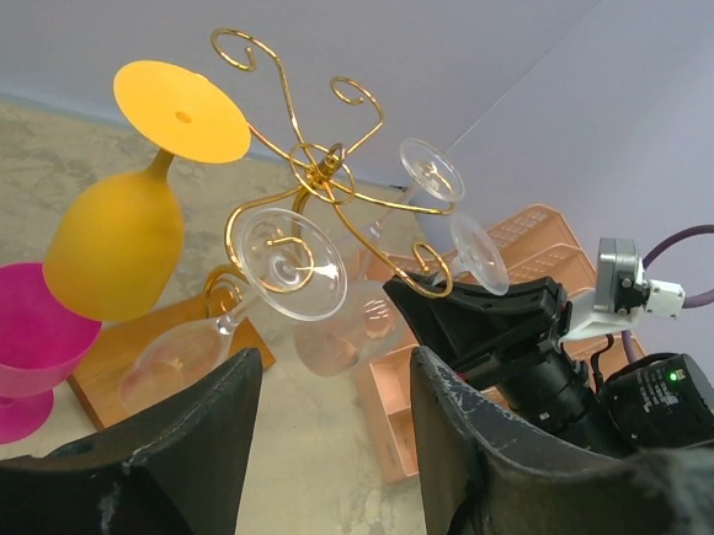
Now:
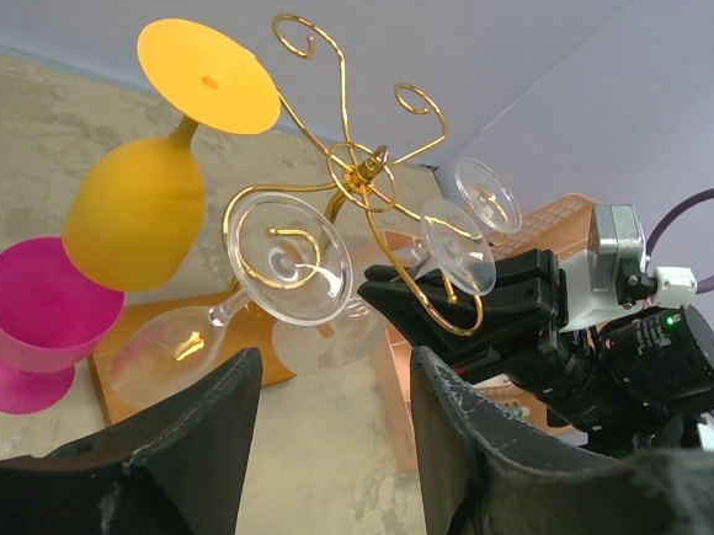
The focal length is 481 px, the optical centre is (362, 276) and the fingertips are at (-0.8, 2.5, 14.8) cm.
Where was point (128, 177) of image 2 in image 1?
[109, 209]
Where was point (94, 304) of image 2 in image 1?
[72, 328]
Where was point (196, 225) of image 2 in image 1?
[175, 252]
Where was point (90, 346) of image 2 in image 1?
[70, 366]
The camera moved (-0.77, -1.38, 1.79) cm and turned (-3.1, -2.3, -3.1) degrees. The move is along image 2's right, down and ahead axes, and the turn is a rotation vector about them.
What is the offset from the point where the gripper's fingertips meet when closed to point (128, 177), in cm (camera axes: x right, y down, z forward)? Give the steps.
Match in image 1: (109, 209)
Lens distortion: small
Without the rotation = (109, 209) rotated by (3.1, 2.3, 3.1) degrees = (135, 171)
Shift in x = 135 - 128 = 7 px, too small to triangulate
Depth ≈ 27.3 cm
Right of the camera = (x - centre x) · depth / focal length = (128 - 362) · 27.3 / 481 = -13.3 cm
Down from the camera = (y - centre y) · depth / focal length = (177 - 276) · 27.3 / 481 = -5.6 cm
From the fingertips = (right, down, depth) - fingertips = (-13.3, -5.6, 27.3) - (-0.8, 2.5, 14.8) = (-12.5, -8.1, 12.5) cm
Is that point where the fingertips would close? no
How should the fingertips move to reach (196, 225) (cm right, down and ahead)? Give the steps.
Match in image 1: (175, 252)
Lens distortion: small
Without the rotation = (175, 252) rotated by (3.1, 2.3, 3.1) degrees = (198, 217)
Shift in y = 217 - 225 = -8 px, too small to triangulate
Depth ≈ 30.5 cm
Right of the camera = (x - centre x) · depth / focal length = (196 - 362) · 30.5 / 481 = -10.5 cm
Down from the camera = (y - centre y) · depth / focal length = (225 - 276) · 30.5 / 481 = -3.2 cm
From the fingertips = (right, down, depth) - fingertips = (-10.5, -3.2, 30.5) - (-0.8, 2.5, 14.8) = (-9.7, -5.7, 15.7) cm
Is that point where the fingertips would close? no
